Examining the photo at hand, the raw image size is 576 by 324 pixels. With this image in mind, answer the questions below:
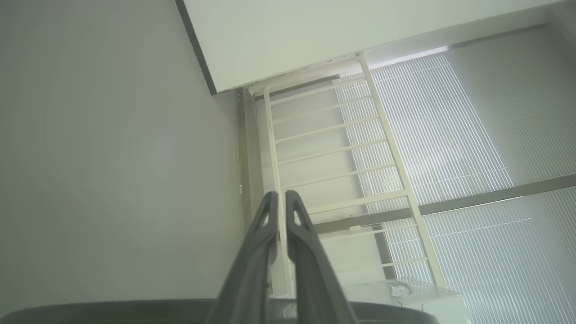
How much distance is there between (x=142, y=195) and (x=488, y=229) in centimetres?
170.5

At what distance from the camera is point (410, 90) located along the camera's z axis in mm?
1489

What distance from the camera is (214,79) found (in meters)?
1.327

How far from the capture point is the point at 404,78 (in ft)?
4.992

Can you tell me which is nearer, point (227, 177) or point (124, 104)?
point (124, 104)

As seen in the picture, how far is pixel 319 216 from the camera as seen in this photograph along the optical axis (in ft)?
4.470

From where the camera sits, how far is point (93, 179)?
0.571m

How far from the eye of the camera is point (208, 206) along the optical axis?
106.6 centimetres

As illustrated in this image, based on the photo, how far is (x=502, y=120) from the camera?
4.180 ft

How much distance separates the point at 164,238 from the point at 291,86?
1390 millimetres

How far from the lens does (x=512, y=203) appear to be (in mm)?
1206

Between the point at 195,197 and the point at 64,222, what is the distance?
51.5 cm

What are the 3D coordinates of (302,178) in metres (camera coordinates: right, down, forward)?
(0.088, 0.034, 1.447)

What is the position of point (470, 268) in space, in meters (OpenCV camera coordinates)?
(0.997, 0.527, 1.169)

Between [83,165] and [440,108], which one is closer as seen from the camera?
[83,165]

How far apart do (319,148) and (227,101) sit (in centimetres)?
75.4

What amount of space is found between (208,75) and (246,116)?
1.275 feet

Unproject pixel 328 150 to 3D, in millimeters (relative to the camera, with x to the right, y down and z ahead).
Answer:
(259, -149, 1455)

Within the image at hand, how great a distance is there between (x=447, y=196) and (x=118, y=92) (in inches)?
66.10

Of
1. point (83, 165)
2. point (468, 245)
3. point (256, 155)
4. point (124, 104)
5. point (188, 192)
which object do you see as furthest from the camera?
point (256, 155)

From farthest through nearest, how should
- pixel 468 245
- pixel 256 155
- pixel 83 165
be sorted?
1. pixel 256 155
2. pixel 468 245
3. pixel 83 165

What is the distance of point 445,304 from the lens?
1.382 feet
